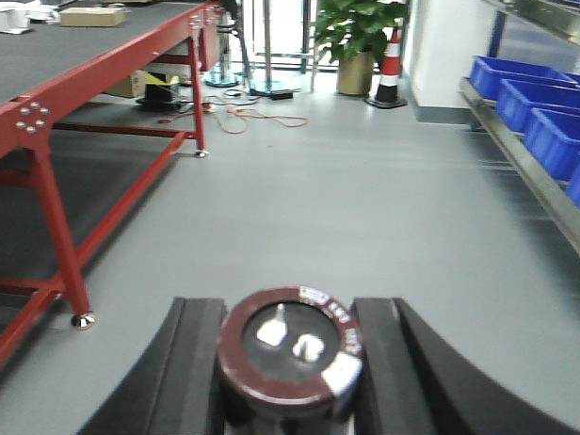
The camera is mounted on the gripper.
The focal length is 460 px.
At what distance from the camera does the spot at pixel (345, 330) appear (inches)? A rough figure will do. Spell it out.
four inches
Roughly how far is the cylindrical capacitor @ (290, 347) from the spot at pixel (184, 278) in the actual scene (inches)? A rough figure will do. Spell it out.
sixty-eight inches
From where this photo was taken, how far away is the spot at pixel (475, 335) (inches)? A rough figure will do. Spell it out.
sixty-three inches
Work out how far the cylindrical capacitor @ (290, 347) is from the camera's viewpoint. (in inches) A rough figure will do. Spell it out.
four inches
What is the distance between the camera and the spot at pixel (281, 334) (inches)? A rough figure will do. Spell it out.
four inches
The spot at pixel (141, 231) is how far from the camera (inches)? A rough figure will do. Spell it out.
eighty inches
